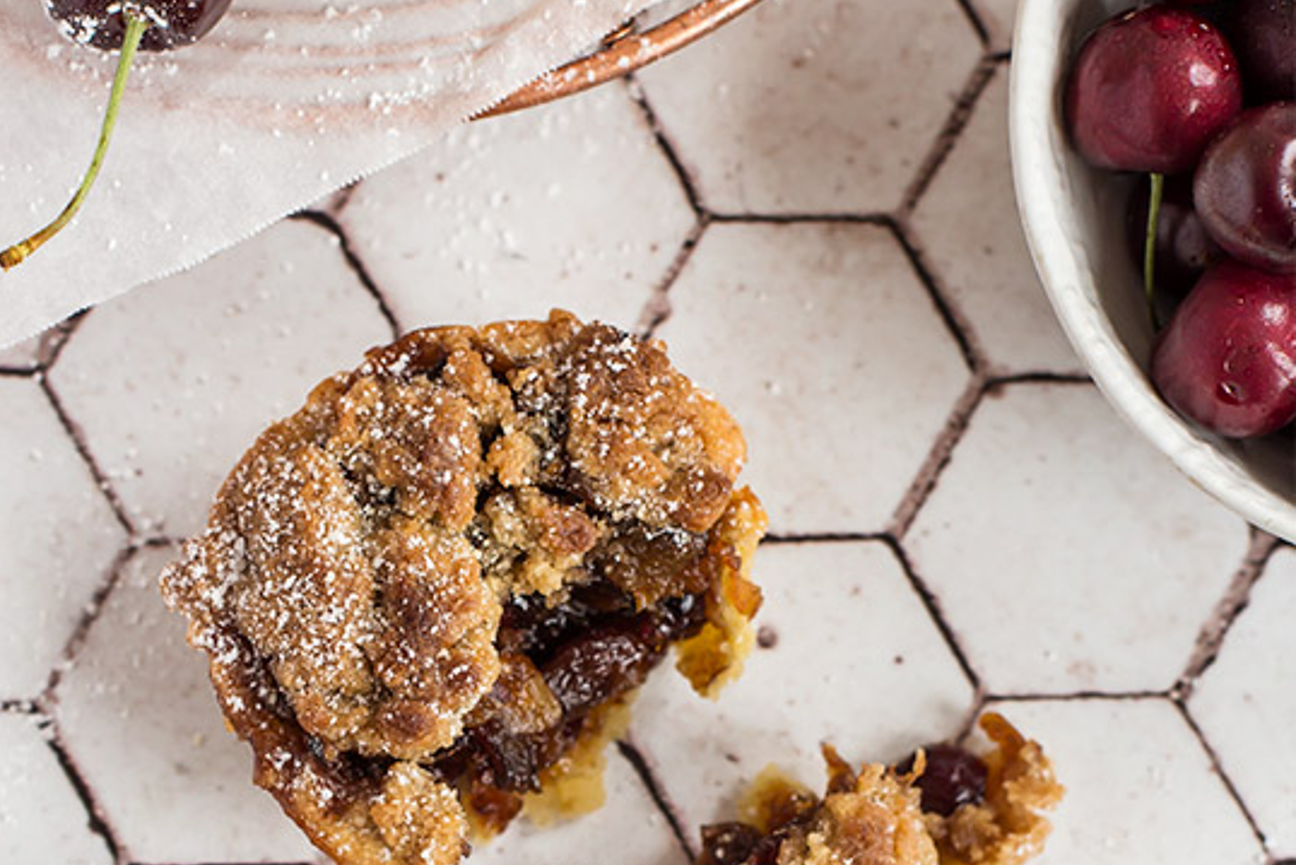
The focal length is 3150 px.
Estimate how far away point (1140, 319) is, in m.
0.45
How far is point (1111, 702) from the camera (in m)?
0.48
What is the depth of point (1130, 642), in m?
0.48
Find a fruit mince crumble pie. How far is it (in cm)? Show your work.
Position in the image: (468, 581)
Opposite edges: (256, 760), (694, 389)
Size in the image = sqrt((694 - 256)^2 + (760 - 389)^2) = 574 px
Physical size ≈ 7.9 cm
Depth = focal length * physical size / size in the image = 3150 * 7.9 / 574 = 43.4 cm
